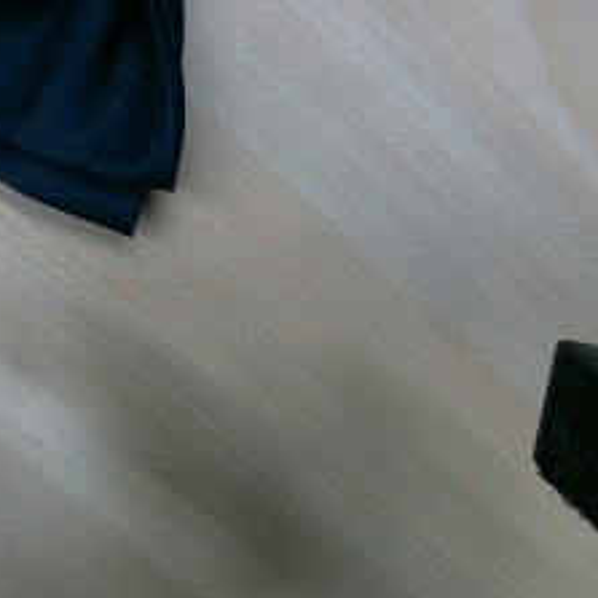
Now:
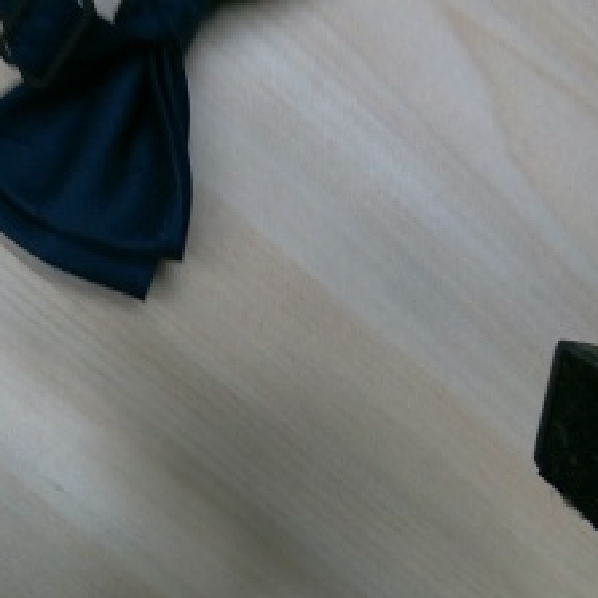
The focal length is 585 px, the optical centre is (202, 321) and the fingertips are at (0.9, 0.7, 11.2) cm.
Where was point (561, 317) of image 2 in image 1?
[597, 261]
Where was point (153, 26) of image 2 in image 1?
out of view
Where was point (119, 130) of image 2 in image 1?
[100, 40]
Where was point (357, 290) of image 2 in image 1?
[371, 228]
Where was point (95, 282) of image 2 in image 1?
[75, 216]
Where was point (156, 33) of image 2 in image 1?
out of view
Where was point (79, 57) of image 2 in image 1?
out of view
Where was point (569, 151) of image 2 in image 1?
out of view
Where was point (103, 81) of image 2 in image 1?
out of view
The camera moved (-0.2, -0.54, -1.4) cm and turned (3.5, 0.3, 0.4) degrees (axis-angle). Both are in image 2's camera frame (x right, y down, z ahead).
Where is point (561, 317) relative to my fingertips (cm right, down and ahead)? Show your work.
Same point in image 1: (597, 261)
Lens distortion: small
Corrected for the turn = (597, 261) rotated by (-3.5, -0.3, -0.4) degrees = (590, 294)
Disparity in x = 590 - 561 = 29 px
Pixels from centre = 590 - 202 = 388 px
Depth = (focal length × move right - pixels from centre × move ahead) / disparity = (585 × (-0.2) - 388 × (-1.4)) / 29 = (-117 - (-543.2)) / 29 = 426.2 / 29 = 14.7 cm
Right of the camera = (x - centre x) × depth / focal length = (561 - 202) × 14.7 / 585 = 9.0 cm
Down from the camera = (y - centre y) × depth / focal length = (317 - 321) × 14.7 / 585 = -0.1 cm
From the fingertips = (right, down, depth) - fingertips = (9.0, -0.1, 14.7) - (0.9, 0.7, 11.2) = (8.1, -0.8, 3.5) cm
Would the fingertips close on that exact spot? no
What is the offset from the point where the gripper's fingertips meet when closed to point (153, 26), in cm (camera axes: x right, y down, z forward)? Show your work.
Same point in image 1: out of view, so can't triangulate
Estimated depth ≈ 12.7 cm
Right of the camera = (x - centre x) × depth / focal length = (153 - 202) × 12.7 / 585 = -1.1 cm
Down from the camera = (y - centre y) × depth / focal length = (26 - 321) × 12.7 / 585 = -6.4 cm
From the fingertips = (right, down, depth) - fingertips = (-1.1, -6.4, 12.7) - (0.9, 0.7, 11.2) = (-2.0, -7.1, 1.5) cm
Would the fingertips close on that exact spot? no
